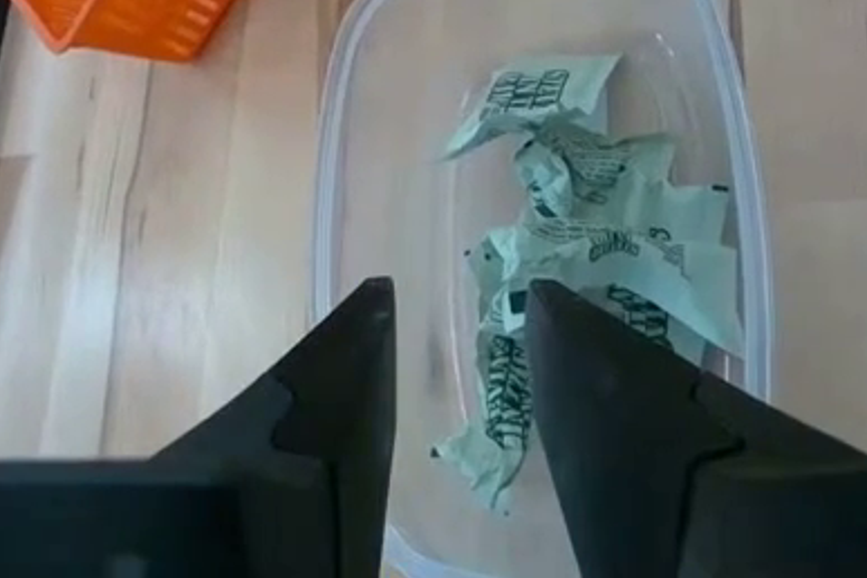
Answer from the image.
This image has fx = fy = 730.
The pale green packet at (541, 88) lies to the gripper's right.
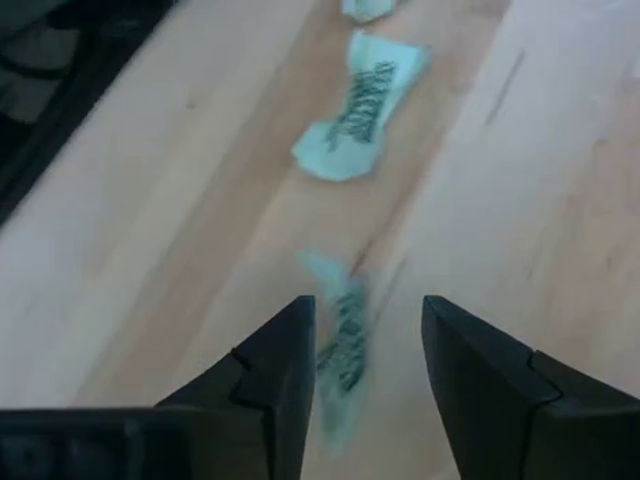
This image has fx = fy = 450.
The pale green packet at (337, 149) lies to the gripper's left.
